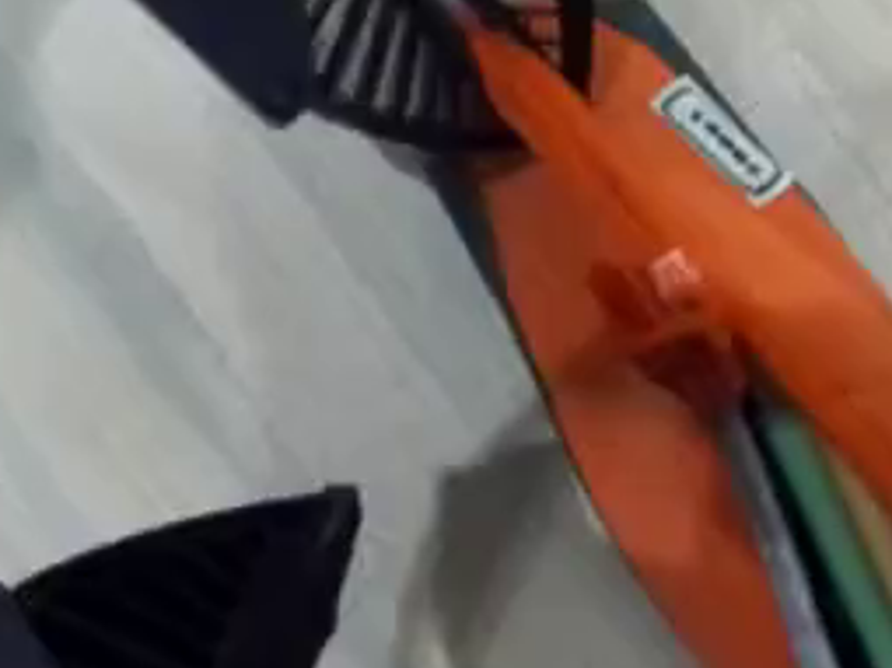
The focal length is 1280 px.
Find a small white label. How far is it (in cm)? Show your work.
Pixel: (683, 103)
Endpoints: (668, 87), (779, 198)
Apparent size = √((779 − 668)² + (198 − 87)²) = 157 px
Actual size ≈ 3.8 cm
Depth = focal length × actual size ÷ apparent size = 1280 × 3.8 ÷ 157 = 31.0 cm
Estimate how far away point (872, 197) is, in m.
0.355
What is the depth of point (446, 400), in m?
0.367
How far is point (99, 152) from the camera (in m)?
0.371
